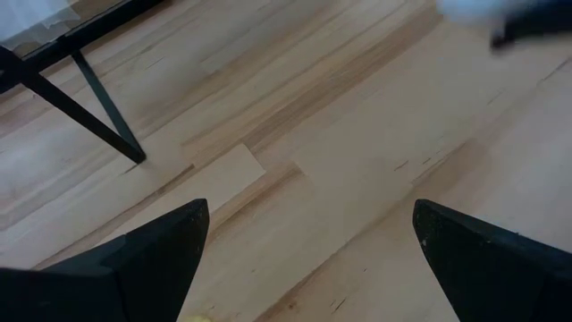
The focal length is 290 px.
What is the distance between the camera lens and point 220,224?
258mm

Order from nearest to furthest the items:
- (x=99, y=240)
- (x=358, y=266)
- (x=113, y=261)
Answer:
(x=113, y=261), (x=358, y=266), (x=99, y=240)

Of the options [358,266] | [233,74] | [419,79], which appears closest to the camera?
[358,266]

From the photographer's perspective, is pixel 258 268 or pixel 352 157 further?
pixel 352 157

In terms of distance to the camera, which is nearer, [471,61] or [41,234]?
[41,234]

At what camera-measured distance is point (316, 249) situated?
24.2 cm

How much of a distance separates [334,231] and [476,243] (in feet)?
0.572

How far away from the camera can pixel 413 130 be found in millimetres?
275

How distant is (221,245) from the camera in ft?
0.823

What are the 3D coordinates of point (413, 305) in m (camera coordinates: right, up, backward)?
(0.096, -0.108, -0.219)

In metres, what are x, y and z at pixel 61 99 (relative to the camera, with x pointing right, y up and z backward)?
(-0.157, 0.045, -0.198)

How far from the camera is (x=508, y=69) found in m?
0.291

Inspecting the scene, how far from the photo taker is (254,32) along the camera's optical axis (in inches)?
13.53

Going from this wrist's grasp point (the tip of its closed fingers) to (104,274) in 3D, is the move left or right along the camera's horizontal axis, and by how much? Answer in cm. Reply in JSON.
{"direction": "left", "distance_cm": 4.5}

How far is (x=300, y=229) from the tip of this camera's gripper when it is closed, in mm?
145

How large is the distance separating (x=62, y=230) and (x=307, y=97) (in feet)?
0.885

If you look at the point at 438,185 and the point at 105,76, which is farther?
the point at 105,76

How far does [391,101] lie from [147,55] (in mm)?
287

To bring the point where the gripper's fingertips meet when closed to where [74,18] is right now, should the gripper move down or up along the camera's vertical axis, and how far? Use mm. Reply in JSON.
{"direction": "up", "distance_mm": 107}

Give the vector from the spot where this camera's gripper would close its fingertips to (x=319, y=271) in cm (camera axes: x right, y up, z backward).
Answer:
(1.6, -6.8, -12.5)

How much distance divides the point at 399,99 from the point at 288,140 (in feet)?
0.391

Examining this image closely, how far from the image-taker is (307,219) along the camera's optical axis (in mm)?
252

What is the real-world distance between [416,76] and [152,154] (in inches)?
11.15

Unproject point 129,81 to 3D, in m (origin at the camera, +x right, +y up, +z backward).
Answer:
(-0.184, 0.095, -0.333)

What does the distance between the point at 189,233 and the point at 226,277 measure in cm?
16.8

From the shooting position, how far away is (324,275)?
0.766 feet

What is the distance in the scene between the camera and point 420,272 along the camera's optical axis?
0.745 feet
